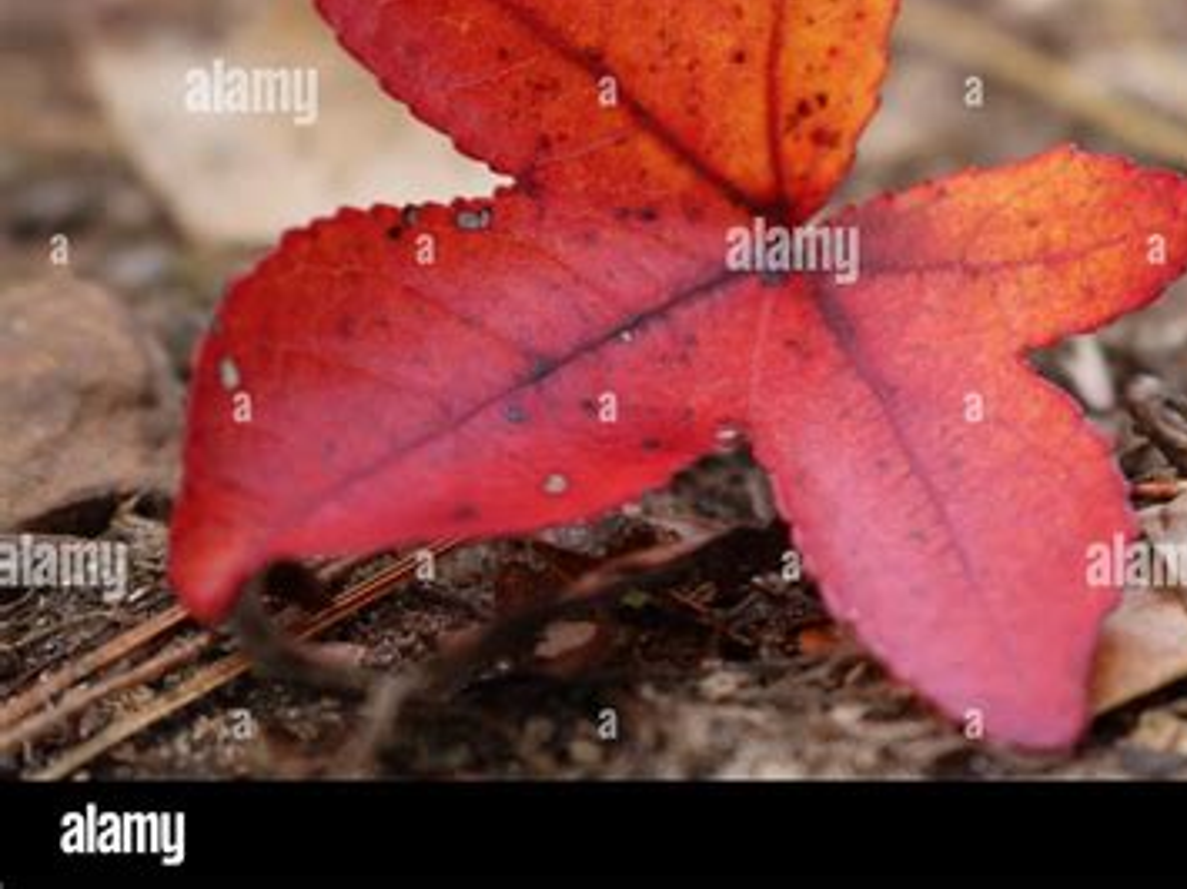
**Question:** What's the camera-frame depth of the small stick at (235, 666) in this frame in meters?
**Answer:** 0.245

